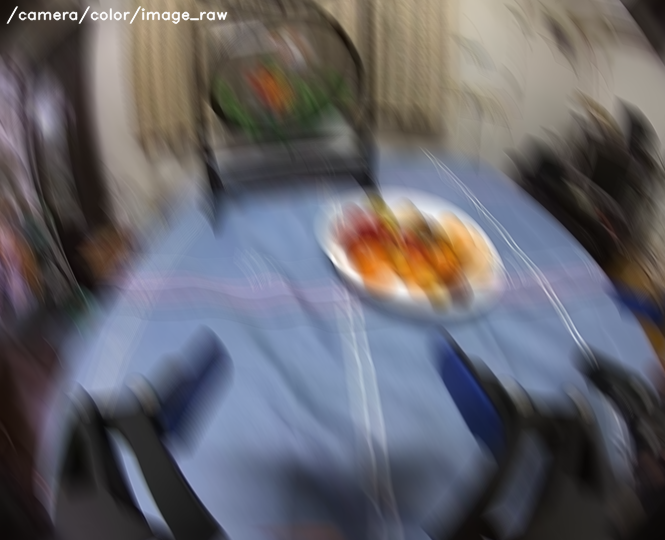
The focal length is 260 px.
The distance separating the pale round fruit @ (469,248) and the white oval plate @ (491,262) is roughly 6.5 cm.
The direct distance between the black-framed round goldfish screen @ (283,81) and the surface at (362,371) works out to 50.2 cm.
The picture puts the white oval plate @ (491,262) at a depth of 32.5 cm.
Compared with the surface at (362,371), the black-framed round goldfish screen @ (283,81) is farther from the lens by 15.3 cm.
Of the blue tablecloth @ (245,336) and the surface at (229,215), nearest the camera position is the blue tablecloth @ (245,336).
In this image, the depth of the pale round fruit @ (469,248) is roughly 29.7 cm.
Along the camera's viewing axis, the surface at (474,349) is 25.1 cm out.
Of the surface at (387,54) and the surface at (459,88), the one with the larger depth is the surface at (459,88).
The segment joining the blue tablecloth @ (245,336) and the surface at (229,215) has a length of 29.9 cm.
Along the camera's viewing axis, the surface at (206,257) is 38.6 cm out.
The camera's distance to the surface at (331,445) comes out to 18.4 cm.
